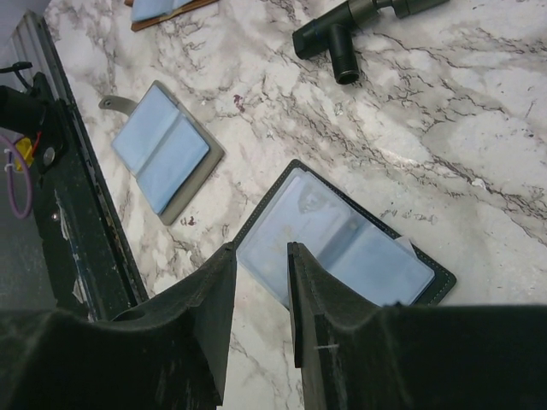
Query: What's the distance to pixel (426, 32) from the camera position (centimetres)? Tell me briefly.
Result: About 25.9 cm from the camera.
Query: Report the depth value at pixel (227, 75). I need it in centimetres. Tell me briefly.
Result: The depth is 35.8 cm.
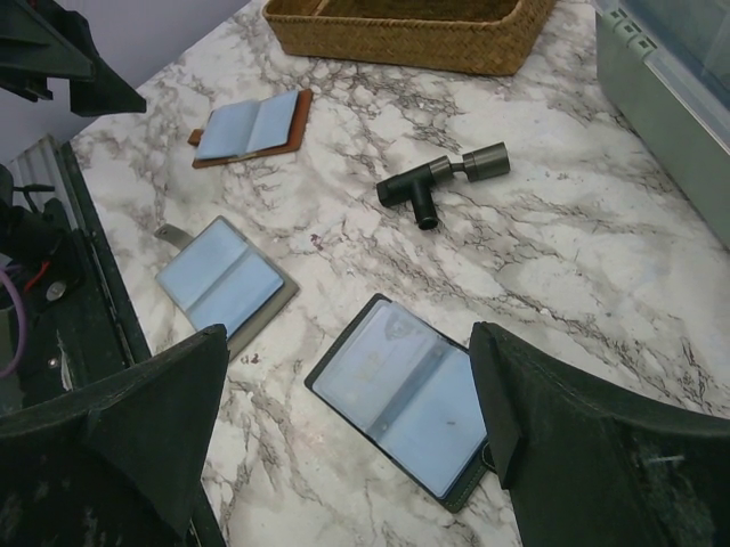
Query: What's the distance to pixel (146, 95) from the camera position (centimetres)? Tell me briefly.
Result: About 72.5 cm from the camera.
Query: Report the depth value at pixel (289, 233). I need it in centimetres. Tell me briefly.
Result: The depth is 47.9 cm.
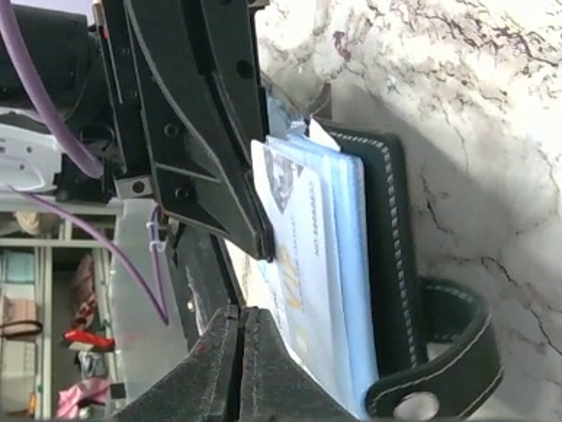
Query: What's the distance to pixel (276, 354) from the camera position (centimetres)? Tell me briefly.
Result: About 10.8 cm from the camera.
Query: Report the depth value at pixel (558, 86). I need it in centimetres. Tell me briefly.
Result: The depth is 17.8 cm.
